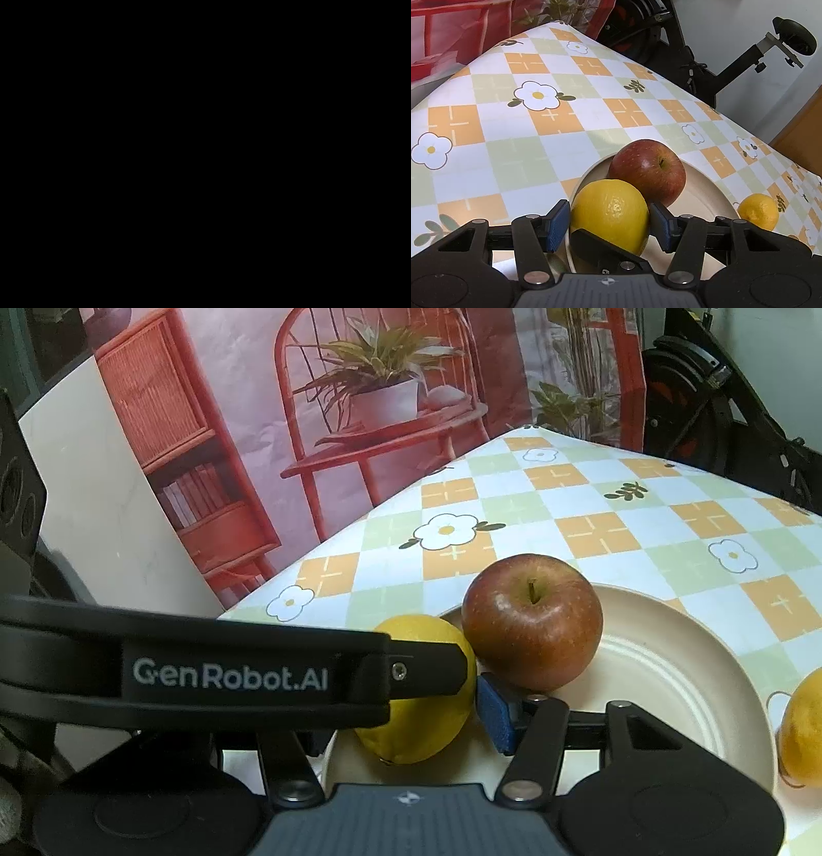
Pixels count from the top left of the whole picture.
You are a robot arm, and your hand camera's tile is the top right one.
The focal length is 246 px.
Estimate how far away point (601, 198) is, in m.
0.145
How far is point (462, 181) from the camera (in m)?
0.172
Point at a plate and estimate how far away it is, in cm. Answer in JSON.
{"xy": [706, 192], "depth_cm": 25.5}
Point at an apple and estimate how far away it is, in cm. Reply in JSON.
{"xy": [648, 172], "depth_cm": 18.4}
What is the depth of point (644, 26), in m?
1.009
